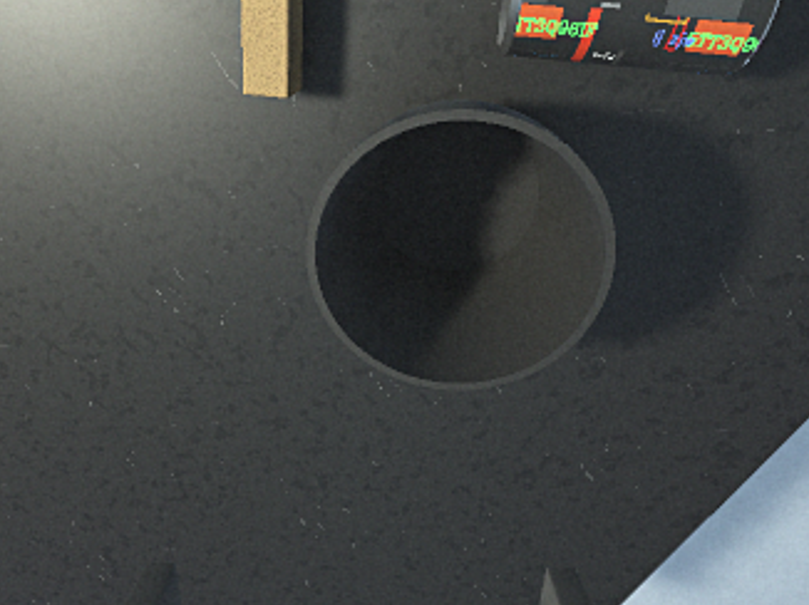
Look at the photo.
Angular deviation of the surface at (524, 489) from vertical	90°
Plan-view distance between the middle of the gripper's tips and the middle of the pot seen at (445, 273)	0.9 inches
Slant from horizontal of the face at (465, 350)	85°
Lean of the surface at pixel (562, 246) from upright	10°
